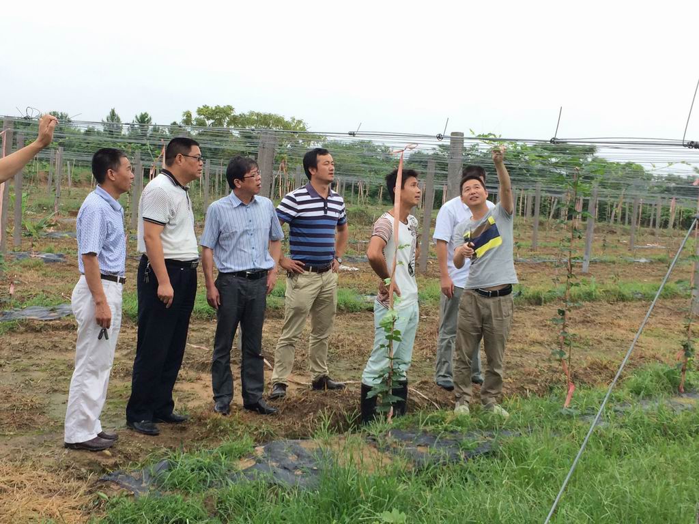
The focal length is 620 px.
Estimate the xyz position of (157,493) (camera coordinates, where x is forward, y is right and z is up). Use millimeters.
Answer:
(2898, -905, -1091)

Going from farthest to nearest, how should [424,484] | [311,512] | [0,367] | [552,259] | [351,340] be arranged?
[552,259] > [351,340] > [0,367] > [424,484] > [311,512]

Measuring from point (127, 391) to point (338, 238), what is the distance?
202 centimetres

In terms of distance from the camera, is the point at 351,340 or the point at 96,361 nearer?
the point at 96,361

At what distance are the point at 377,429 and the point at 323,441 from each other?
36cm

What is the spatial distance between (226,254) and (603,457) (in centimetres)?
261

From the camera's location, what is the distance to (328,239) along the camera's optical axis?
460 centimetres

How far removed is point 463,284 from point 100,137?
681 centimetres

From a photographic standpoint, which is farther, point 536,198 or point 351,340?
point 536,198

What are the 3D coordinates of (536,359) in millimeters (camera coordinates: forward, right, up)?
(6215, 1891, -982)

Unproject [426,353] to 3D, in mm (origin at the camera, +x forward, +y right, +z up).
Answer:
(6262, 788, -927)

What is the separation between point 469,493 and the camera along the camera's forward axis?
2.94 m

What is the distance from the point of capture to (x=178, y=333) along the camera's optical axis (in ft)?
13.2

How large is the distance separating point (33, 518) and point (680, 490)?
3.08m

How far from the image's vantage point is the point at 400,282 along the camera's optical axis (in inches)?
158

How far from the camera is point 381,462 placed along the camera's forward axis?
10.6ft

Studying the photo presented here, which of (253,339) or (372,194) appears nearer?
(253,339)

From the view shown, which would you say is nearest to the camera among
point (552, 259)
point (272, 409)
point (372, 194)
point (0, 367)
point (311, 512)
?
point (311, 512)

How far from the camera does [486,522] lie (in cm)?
267

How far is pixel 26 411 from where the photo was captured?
4.12m

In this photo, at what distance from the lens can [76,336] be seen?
607 centimetres

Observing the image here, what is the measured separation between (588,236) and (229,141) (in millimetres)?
8048

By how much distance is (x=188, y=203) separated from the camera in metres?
3.92
